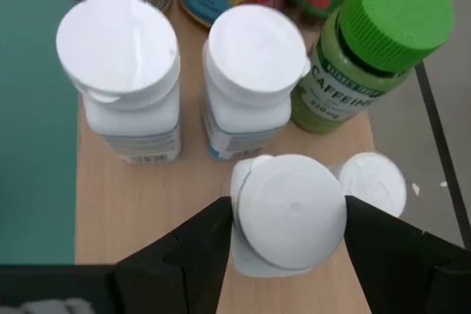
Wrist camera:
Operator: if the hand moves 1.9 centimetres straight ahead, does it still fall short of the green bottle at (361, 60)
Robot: yes
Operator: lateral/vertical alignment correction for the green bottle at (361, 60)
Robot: right: 3.7 centimetres, then up: 5.2 centimetres
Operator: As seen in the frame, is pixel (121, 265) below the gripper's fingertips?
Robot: yes
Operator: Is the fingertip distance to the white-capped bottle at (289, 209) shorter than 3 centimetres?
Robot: yes
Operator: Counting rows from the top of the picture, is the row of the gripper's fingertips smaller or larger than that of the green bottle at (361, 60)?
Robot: larger
